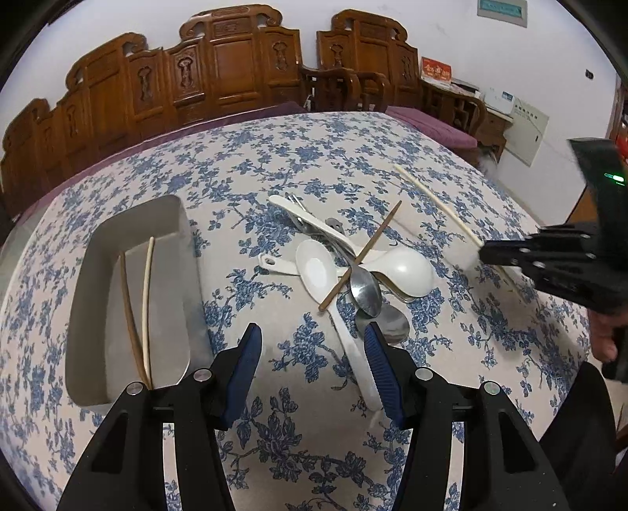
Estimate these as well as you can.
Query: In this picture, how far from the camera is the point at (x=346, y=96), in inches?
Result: 26.2 inches
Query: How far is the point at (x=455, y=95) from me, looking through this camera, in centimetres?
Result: 93.0 centimetres
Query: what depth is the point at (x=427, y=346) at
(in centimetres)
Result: 18.0 centimetres
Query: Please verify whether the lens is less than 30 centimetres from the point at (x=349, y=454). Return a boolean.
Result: true
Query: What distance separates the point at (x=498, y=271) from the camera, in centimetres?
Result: 23.5 centimetres
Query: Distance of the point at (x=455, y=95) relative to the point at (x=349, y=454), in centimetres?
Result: 157.2 centimetres
